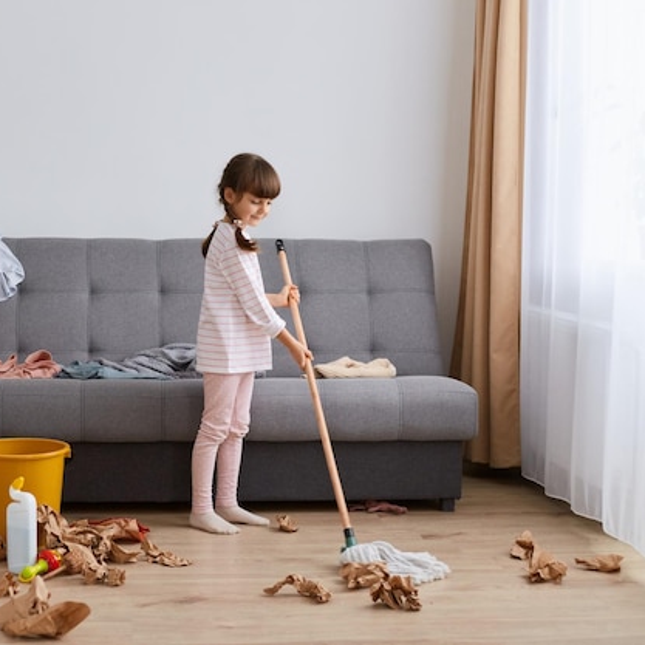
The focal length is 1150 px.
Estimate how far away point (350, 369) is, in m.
4.13
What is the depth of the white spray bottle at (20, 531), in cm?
310.2
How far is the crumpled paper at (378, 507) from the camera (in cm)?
390.4
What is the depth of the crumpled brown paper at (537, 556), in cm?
315.0
